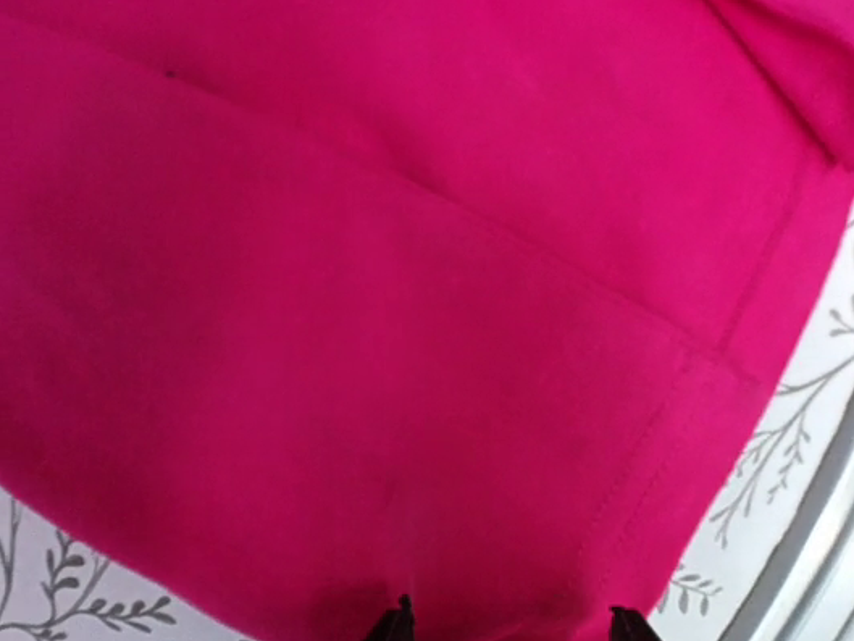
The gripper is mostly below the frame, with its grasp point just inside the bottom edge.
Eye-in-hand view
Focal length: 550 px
[INFO] jaw tips to the garment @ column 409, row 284 forward along the gripper's pointing direction: 27mm
[INFO] wrist-cam end effector alignment to the garment: 18mm to the left; 58mm up
